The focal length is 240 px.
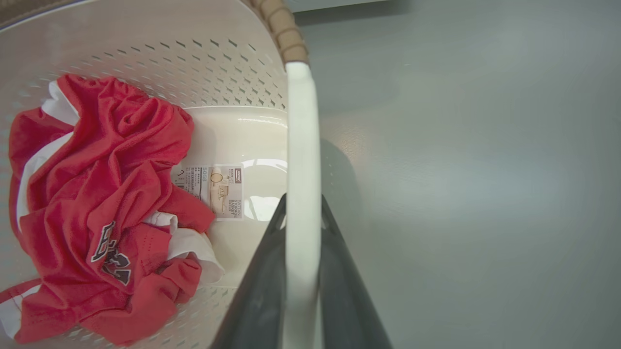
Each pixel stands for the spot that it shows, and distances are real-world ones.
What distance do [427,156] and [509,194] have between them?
7.0 cm

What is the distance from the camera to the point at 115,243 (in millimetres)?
172

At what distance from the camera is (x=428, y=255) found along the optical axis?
0.205 meters

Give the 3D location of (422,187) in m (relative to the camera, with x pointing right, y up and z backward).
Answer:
(0.095, 0.006, -0.205)

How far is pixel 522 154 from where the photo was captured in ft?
0.613

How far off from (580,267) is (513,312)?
6.1cm

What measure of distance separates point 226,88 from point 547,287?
0.302 meters

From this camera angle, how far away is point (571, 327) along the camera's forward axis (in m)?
0.180

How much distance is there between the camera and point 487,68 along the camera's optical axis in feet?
0.630

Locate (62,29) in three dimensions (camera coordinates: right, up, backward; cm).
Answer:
(-15.5, 10.3, -14.0)

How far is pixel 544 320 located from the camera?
7.29 inches

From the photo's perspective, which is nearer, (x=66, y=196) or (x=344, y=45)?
(x=66, y=196)

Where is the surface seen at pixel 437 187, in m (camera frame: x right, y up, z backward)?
(0.106, 0.006, -0.203)

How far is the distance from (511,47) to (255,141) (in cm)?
23.0

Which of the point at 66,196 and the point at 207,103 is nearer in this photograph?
the point at 66,196

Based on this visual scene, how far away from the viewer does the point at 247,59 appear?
0.524ft

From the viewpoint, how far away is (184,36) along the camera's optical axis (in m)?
0.146

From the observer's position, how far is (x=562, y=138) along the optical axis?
7.08 inches

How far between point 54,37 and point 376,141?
0.791 feet

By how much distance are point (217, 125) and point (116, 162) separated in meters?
0.092
